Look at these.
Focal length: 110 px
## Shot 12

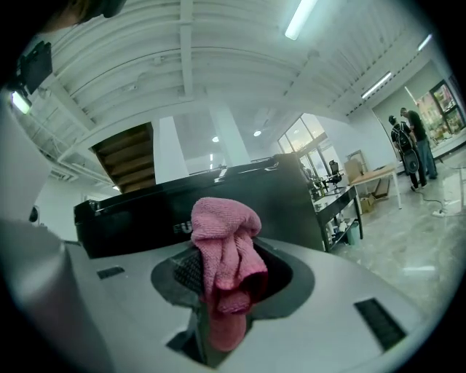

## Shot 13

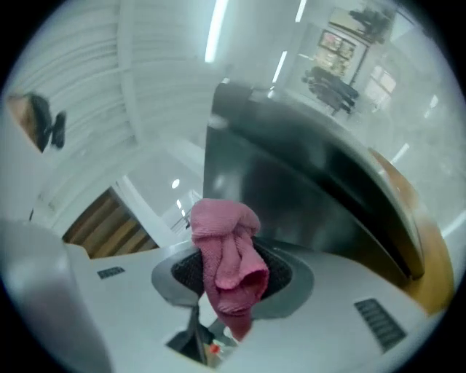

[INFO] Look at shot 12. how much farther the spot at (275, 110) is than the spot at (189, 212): 4.78 metres.
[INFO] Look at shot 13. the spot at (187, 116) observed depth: 1.84 metres.
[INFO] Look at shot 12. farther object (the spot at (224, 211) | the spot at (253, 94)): The spot at (253, 94).
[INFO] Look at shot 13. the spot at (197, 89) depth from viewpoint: 1.59 metres.
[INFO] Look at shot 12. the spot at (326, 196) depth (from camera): 1.32 metres.
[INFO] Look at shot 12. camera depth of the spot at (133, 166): 1.76 metres.
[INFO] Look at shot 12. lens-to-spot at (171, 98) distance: 1.21 metres.
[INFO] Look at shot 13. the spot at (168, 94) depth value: 1.27 metres.
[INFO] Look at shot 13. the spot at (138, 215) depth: 0.95 metres.
